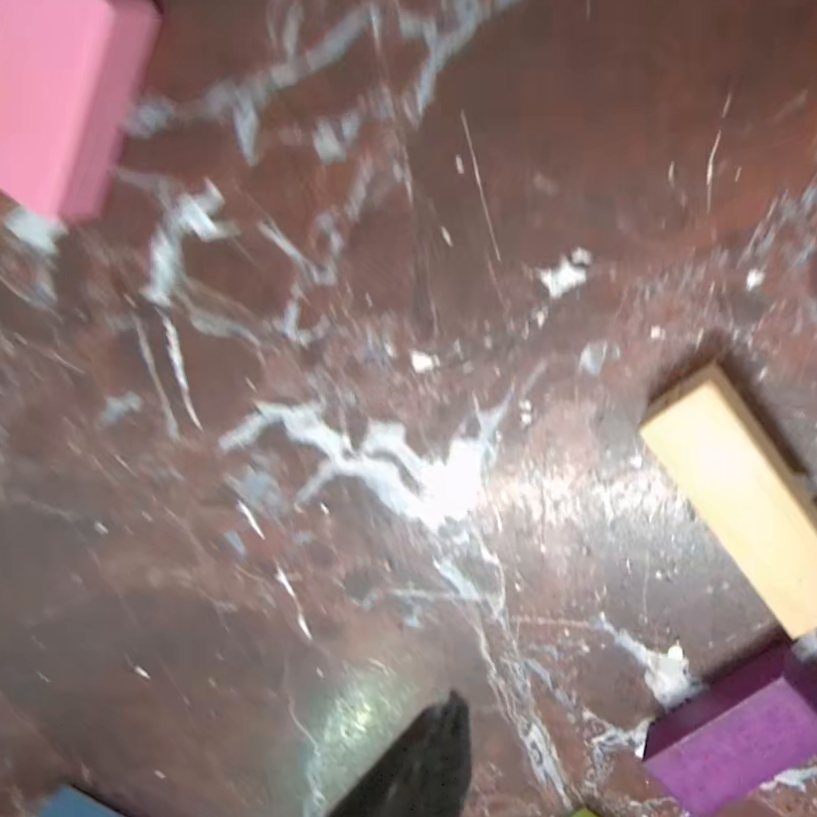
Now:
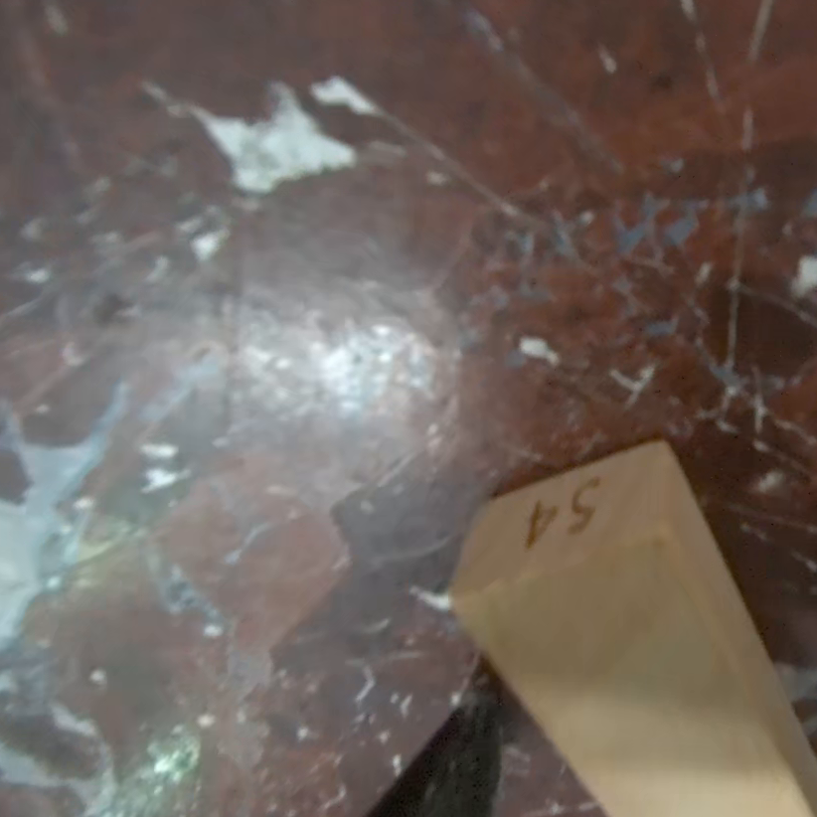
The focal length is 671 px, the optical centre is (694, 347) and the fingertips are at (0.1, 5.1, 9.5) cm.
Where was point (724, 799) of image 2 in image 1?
[775, 531]
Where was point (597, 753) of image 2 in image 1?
[708, 506]
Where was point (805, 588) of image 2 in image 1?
[797, 426]
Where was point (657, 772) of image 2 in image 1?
[739, 512]
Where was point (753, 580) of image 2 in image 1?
[772, 425]
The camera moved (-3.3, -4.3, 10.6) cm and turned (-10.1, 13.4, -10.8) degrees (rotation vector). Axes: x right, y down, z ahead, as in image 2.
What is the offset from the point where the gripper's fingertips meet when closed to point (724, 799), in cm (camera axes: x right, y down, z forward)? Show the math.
Same point in image 1: (775, 531)
Lens distortion: small
Corrected for the turn = (775, 531) rotated by (10.1, -13.4, 10.8) degrees = (594, 406)
Parallax in y = 406 − 799 = -393 px
Pixels from centre = 406 − 347 = 59 px
Depth = (focal length × move down − pixels from centre × move ahead) ÷ parallax = (671 × (-4.3) − 59 × 10.6) ÷ (-393) = (-2885.3 − 625.4) ÷ (-393) = -3510.7 ÷ (-393) = 8.9 cm
Right of the camera ≈ 0.4 cm
Down from the camera ≈ 5.6 cm
From the fingertips = (right, down, depth) − fingertips = (0.4, 5.6, 8.9) − (0.1, 5.1, 9.5) = (0.3, 0.5, -0.6) cm
Between the fingers? yes
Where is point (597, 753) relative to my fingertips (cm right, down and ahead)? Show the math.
Same point in image 1: (708, 506)
Lens distortion: small
Corrected for the turn = (708, 506) rotated by (10.1, -13.4, 10.8) degrees = (532, 373)
Parallax in y = 373 − 753 = -380 px
Pixels from centre = 373 − 347 = 26 px
Depth = (focal length × move down − pixels from centre × move ahead) ÷ parallax = (671 × (-4.3) − 26 × 10.6) ÷ (-380) = (-2885.3 − 275.6) ÷ (-380) = -3160.9 ÷ (-380) = 8.3 cm
Right of the camera ≈ -1.2 cm
Down from the camera ≈ 4.7 cm
From the fingertips = (right, down, depth) − fingertips = (-1.2, 4.7, 8.3) − (0.1, 5.1, 9.5) = (-1.3, -0.4, -1.2) cm
Between the fingers? yes
